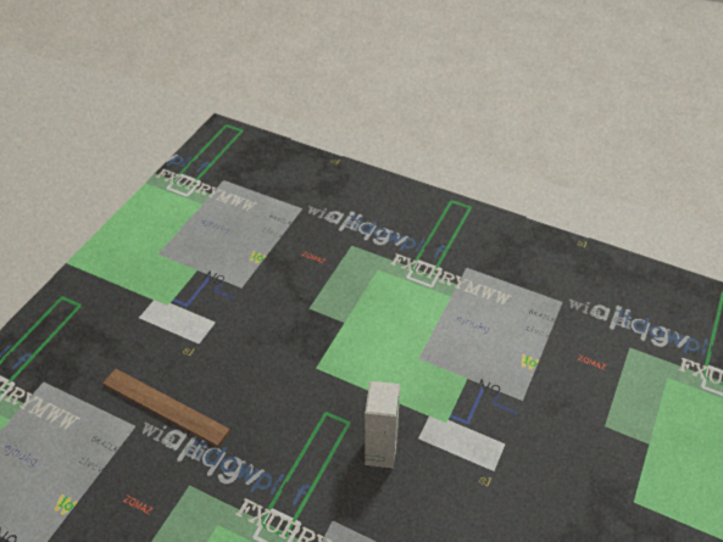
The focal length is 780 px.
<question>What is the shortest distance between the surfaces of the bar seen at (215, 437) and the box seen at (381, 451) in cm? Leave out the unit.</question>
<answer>7.3</answer>
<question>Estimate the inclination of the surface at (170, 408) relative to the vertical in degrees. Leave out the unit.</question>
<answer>90</answer>
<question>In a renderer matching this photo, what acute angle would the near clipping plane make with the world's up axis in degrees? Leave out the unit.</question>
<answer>50</answer>
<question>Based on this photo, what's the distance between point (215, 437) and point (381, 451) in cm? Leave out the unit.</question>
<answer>8.9</answer>
